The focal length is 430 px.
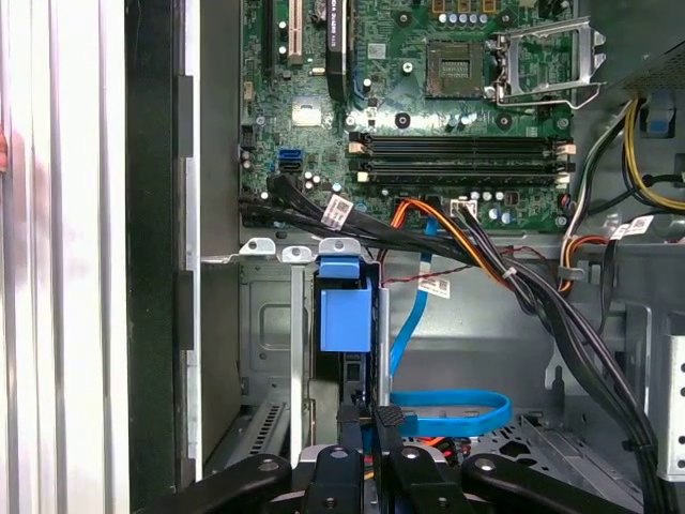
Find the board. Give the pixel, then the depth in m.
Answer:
(429, 95), 0.313 m

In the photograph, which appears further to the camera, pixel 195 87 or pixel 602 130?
pixel 602 130

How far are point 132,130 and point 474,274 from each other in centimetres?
26.3

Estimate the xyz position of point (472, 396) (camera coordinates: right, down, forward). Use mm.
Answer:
(68, 69, 217)

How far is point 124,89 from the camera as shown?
0.161 m

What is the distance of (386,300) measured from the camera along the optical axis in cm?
19.0

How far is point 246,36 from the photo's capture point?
316mm

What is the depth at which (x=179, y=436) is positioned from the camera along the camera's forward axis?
0.554 feet

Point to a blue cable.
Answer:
[454, 427]

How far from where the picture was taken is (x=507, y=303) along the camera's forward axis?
1.107ft

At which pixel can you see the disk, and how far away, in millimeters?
[346, 316], 179 millimeters

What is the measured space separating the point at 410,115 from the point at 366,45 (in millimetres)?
62

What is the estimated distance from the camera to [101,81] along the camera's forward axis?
1.106 ft

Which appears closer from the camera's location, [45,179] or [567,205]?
[567,205]

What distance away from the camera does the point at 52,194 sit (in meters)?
0.341

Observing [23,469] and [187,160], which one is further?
[23,469]

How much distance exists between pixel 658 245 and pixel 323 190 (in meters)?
0.208

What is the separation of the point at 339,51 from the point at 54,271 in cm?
28.4

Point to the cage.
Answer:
[280, 253]

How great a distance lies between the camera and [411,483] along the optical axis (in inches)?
3.84

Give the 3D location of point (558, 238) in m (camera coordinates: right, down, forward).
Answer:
(0.166, -0.019, 0.322)
